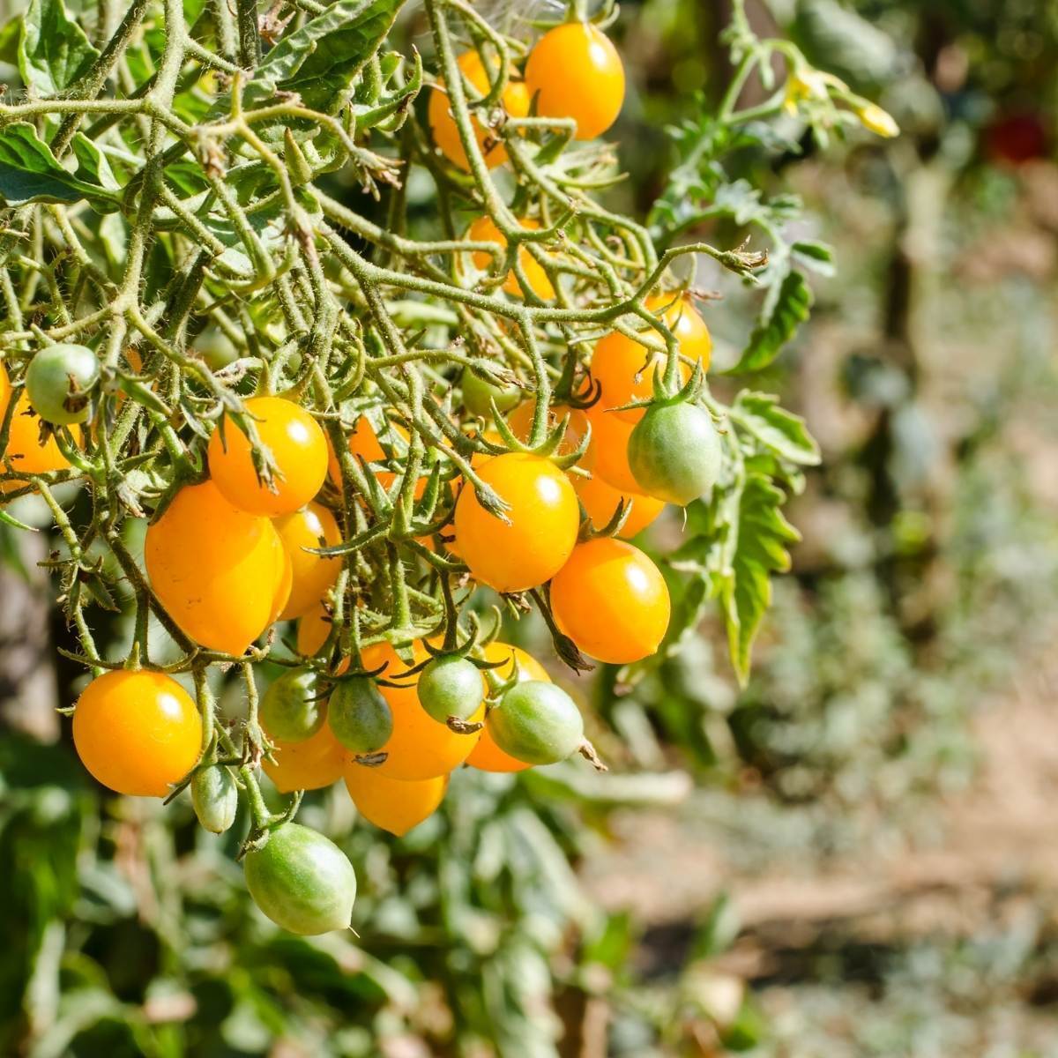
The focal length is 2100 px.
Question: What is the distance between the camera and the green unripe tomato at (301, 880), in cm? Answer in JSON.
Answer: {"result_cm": 39.7}

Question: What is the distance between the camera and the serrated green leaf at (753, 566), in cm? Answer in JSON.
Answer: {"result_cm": 50.8}

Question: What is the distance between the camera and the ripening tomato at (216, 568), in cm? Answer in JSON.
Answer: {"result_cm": 37.8}

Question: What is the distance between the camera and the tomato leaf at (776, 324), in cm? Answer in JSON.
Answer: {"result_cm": 51.6}

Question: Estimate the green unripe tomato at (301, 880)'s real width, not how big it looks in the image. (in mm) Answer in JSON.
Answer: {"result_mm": 22}

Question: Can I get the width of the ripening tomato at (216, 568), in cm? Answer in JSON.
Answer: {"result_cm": 3.0}

